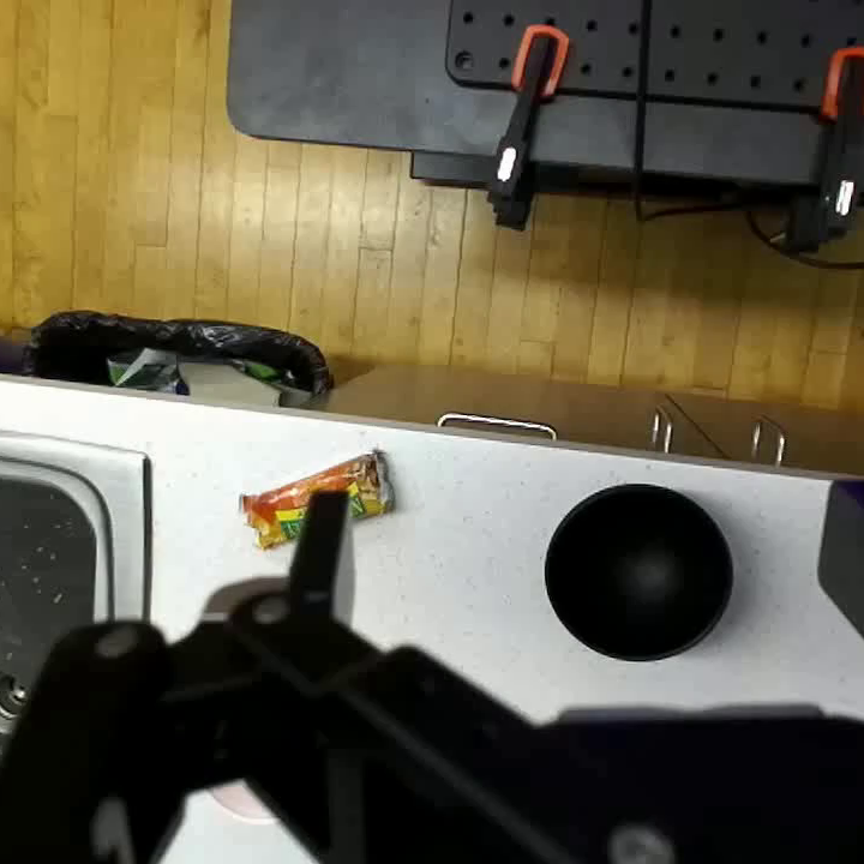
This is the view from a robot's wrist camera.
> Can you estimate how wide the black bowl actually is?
About 12.8 centimeters.
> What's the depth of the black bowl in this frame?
About 64.4 centimeters.
